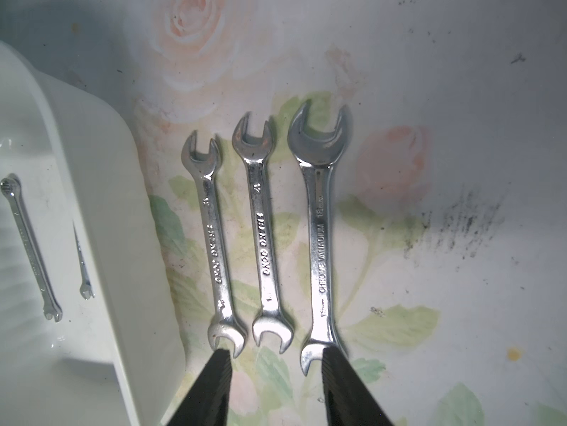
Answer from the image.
The actual distance between the point at (x=339, y=258) and the point at (x=396, y=338) is close to 6.2 cm.
Relative to the camera, the point at (x=168, y=347) sits at a depth of 16.9 cm.
Of the point at (x=396, y=338) and the point at (x=538, y=184), the shallower in depth is the point at (x=538, y=184).
